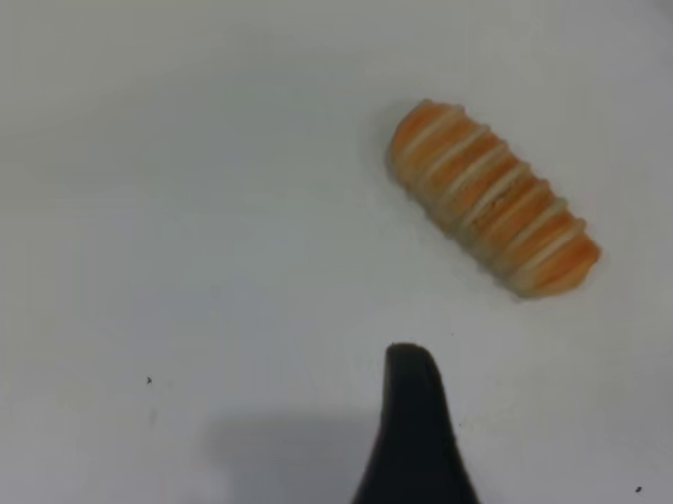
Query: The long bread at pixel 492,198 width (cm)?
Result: About 6.5 cm.
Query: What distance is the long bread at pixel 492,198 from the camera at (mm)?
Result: About 447 mm.
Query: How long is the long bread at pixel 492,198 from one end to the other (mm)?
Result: About 148 mm.
